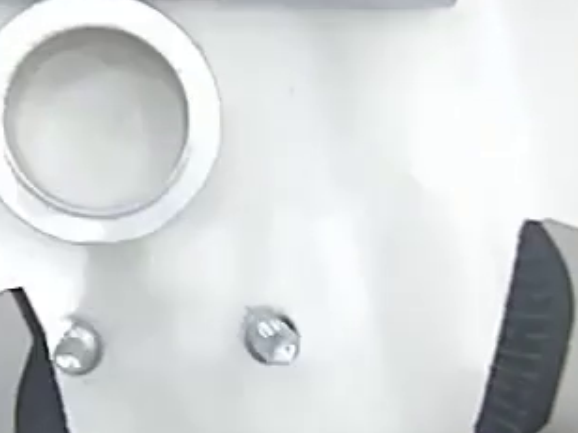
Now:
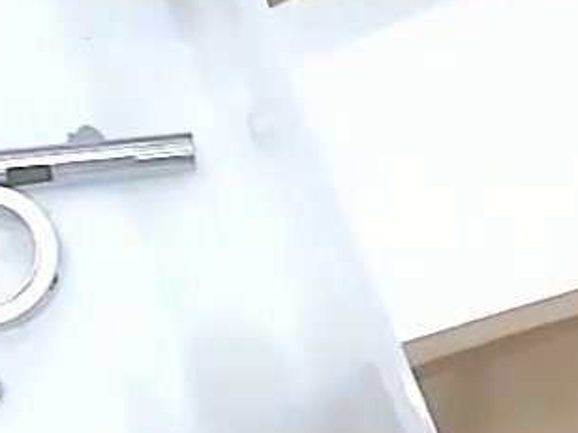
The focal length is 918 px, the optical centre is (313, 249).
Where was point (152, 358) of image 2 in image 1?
[339, 304]
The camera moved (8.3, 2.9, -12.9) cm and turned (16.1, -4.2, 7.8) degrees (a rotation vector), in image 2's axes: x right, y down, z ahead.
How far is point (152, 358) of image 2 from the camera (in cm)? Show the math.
Match in image 1: (339, 304)
Lens distortion: small
With the camera's turn undone = (339, 304) rotated by (-16.1, 4.2, -7.8) degrees = (436, 566)
Shift in x = 436 - 152 = 284 px
Pixels from centre = 436 - 313 = 123 px
Depth = (focal length · move right - pixels from centre · move ahead) / shift = (918 · 8.3 - 123 · (-12.9)) / 284 = (7619.4 - (-1586.7)) / 284 = 9206.1 / 284 = 32.4 cm
